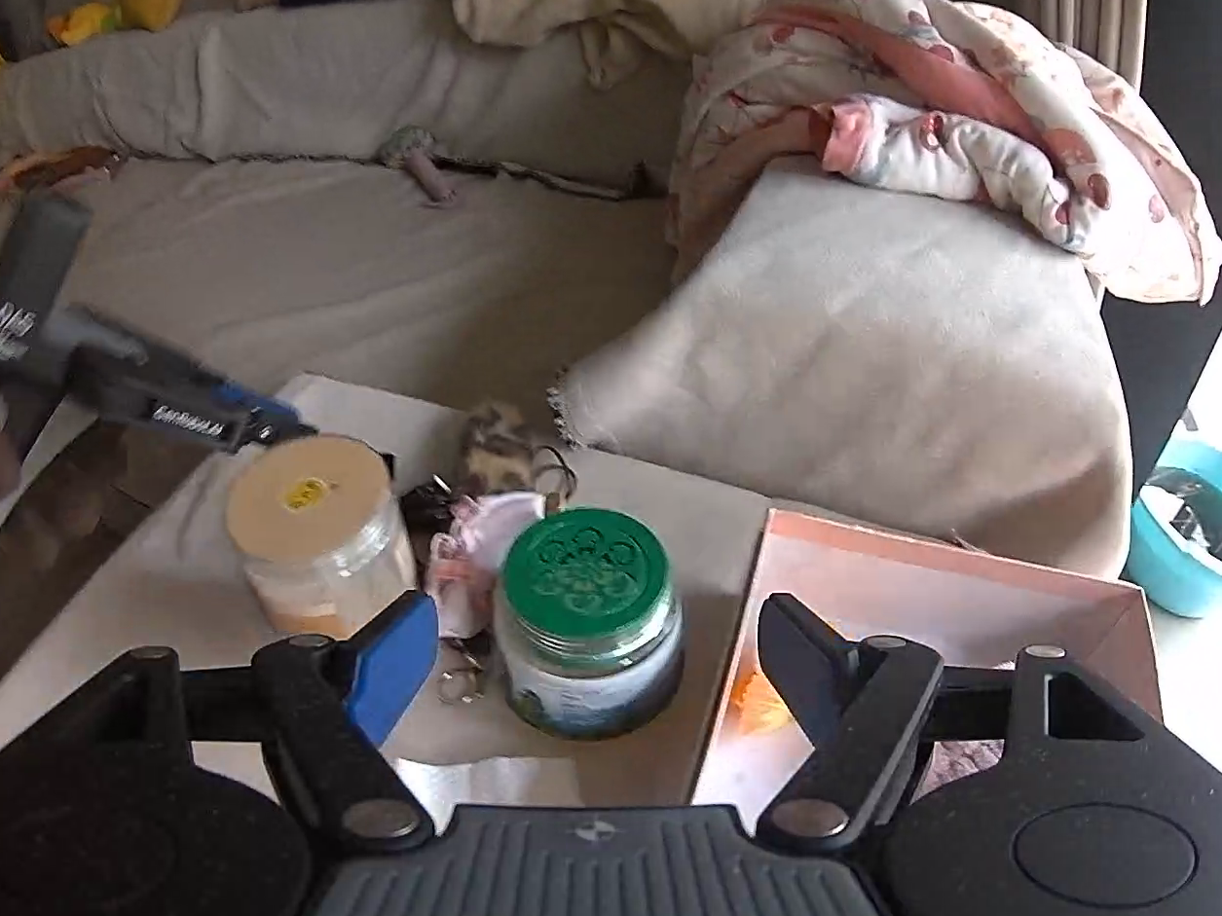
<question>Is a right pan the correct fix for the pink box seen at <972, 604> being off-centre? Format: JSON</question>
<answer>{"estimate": "yes"}</answer>
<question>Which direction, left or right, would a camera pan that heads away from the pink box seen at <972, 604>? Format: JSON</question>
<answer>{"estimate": "left"}</answer>
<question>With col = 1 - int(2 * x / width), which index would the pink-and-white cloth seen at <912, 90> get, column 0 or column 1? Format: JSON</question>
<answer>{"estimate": "column 0"}</answer>
